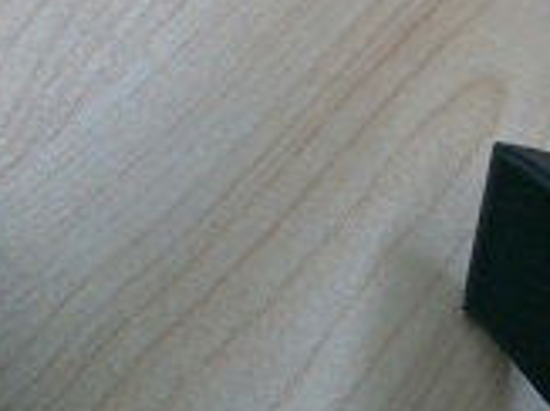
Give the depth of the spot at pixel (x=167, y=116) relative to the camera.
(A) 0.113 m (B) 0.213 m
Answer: A
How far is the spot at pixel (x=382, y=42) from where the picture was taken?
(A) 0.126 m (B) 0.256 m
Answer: A
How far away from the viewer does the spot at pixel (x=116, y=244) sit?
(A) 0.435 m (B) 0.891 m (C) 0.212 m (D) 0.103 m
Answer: D
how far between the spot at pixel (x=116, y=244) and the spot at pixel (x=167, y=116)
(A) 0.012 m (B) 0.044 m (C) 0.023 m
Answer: C
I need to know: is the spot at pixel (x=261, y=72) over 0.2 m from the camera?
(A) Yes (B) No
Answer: B
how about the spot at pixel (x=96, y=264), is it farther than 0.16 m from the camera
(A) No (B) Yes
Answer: A
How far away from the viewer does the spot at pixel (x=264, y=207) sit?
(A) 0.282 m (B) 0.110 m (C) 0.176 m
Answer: B
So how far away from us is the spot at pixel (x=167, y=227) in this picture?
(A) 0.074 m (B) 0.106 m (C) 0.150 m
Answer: B
